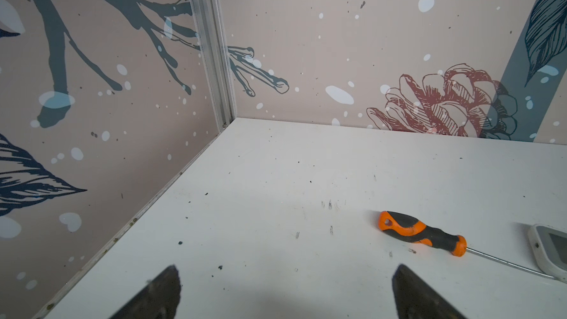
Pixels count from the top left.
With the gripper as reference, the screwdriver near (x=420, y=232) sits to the right.
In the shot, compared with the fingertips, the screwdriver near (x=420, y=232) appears higher.
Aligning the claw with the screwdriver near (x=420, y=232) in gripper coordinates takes 5.6 inches to the right and 3.2 inches down.
